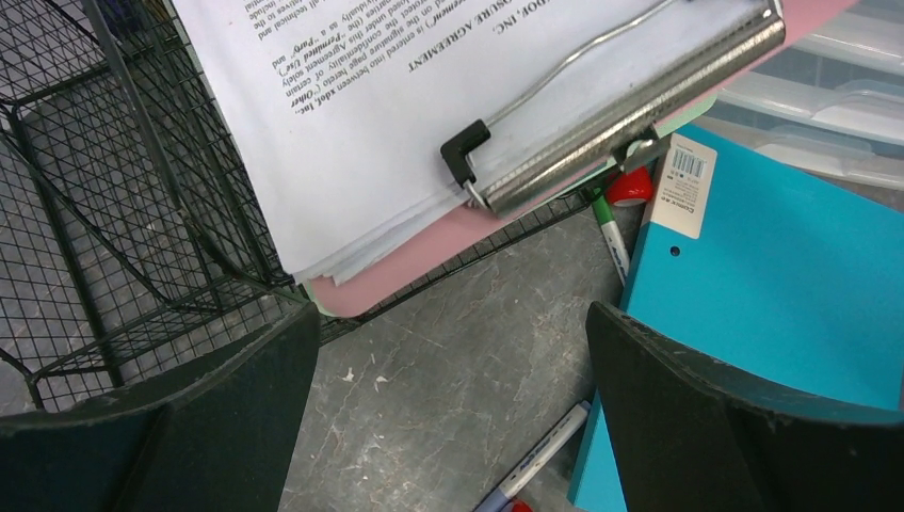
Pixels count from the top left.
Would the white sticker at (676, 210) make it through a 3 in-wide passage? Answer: yes
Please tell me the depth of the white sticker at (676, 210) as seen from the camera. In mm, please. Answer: 359 mm
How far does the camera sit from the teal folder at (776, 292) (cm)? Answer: 35.8 cm
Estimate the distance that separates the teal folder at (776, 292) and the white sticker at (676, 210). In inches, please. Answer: 4.0 in
